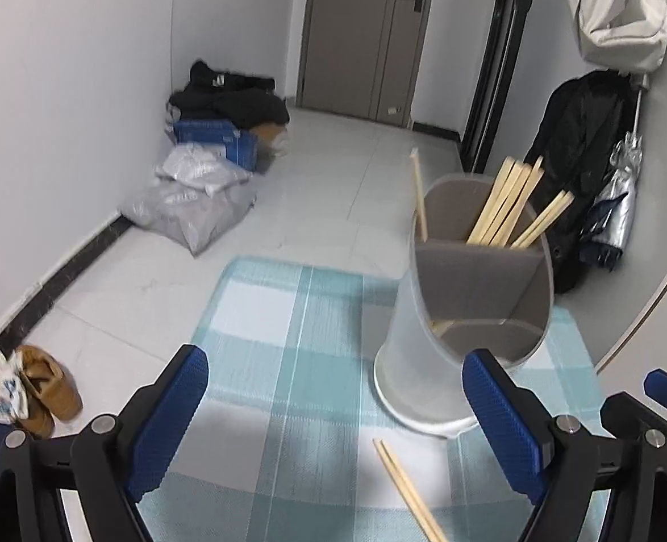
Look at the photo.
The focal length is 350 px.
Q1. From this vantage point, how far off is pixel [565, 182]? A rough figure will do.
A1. 0.46m

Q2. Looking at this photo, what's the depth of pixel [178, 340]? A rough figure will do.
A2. 0.79m

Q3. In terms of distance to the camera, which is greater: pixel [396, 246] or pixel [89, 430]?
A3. pixel [396, 246]

